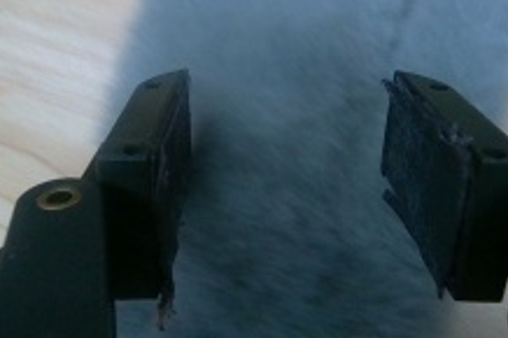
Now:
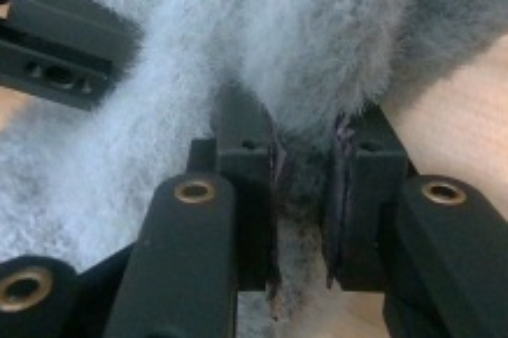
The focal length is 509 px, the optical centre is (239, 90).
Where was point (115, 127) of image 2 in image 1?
out of view
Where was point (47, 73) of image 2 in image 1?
moved
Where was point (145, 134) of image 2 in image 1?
out of view
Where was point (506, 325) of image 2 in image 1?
on the gripper
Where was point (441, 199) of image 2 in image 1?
on the gripper
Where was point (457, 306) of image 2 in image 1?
on the gripper
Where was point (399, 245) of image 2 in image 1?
on the gripper
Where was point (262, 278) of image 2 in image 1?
on the gripper
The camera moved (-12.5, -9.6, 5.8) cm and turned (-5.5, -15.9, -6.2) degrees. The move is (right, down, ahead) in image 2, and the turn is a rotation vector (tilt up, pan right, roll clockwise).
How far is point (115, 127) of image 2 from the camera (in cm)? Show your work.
Same point in image 1: out of view, so can't triangulate
Estimated depth: about 10.9 cm
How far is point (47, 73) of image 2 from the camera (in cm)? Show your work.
Same point in image 1: it moved, so can't triangulate
Estimated depth: about 10.0 cm
